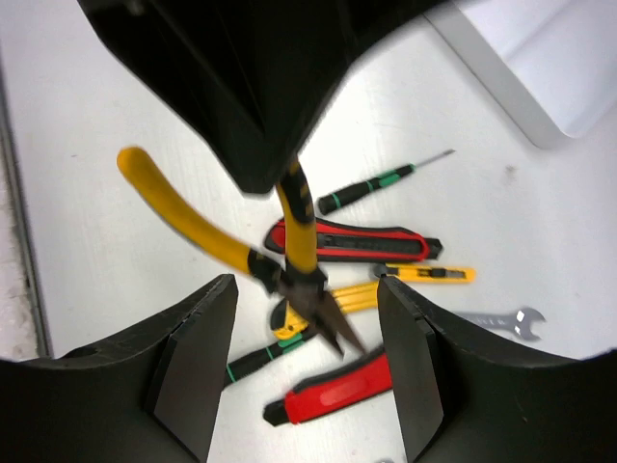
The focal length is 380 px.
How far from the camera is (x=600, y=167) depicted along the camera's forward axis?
0.394m

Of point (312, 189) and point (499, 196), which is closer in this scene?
point (312, 189)

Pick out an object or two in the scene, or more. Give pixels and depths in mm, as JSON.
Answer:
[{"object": "green-black screwdriver", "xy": [376, 185], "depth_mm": 341}, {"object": "pliers", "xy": [289, 256], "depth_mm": 160}, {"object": "yellow knife", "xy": [429, 275], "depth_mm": 346}]

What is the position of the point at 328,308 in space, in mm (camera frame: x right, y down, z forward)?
(11, 38, 186)

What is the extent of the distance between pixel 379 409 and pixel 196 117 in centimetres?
30.7

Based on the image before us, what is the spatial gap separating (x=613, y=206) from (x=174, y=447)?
473mm

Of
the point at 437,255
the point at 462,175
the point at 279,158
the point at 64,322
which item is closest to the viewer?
the point at 279,158

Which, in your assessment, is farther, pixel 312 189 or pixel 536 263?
pixel 536 263

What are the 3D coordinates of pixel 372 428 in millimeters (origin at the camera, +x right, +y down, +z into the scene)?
(59, 174, 331)

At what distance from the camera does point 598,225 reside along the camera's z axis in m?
0.387

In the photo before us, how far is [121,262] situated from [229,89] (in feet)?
0.847

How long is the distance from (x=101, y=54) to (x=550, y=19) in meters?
0.442

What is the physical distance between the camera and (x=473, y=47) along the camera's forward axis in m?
0.356

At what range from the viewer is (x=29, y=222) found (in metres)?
0.301

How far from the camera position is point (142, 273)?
1.022 feet

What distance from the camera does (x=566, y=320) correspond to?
0.371 m

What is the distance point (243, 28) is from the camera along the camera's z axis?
0.279ft

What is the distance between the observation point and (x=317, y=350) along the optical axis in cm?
32.9
